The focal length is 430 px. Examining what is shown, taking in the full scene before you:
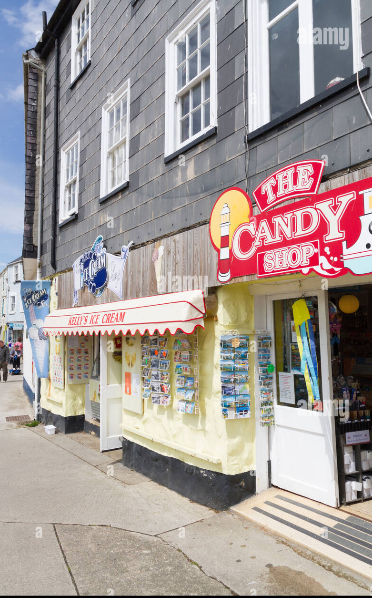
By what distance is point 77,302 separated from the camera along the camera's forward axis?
8896mm

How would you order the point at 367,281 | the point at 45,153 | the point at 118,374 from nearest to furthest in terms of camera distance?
the point at 367,281 → the point at 118,374 → the point at 45,153

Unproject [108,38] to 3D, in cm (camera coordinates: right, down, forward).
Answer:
(-149, -500, 844)

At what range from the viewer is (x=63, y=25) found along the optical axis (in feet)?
35.5

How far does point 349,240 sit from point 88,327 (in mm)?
4696

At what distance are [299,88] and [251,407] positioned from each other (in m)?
3.40

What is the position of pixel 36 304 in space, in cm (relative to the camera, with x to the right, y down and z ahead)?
(-362, 14, 1047)

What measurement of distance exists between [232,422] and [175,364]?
1.19 metres

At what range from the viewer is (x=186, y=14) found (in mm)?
5933

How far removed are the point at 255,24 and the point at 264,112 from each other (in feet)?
3.29

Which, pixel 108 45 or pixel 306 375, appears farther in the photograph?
pixel 108 45

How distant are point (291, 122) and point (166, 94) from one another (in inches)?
106

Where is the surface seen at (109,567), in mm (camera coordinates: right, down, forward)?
(-662, 2313, 3701)

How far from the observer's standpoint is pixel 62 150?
10718 mm

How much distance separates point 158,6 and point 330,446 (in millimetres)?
6598

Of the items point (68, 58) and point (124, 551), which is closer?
point (124, 551)

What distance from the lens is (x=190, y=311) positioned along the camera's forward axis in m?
4.72

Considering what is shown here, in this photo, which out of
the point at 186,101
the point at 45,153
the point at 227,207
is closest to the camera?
the point at 227,207

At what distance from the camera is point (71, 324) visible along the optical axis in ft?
25.3

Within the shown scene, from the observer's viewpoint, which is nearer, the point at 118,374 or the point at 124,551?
the point at 124,551

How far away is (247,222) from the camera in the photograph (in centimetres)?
439

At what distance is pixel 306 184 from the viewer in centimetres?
381

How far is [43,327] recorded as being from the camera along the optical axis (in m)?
9.13
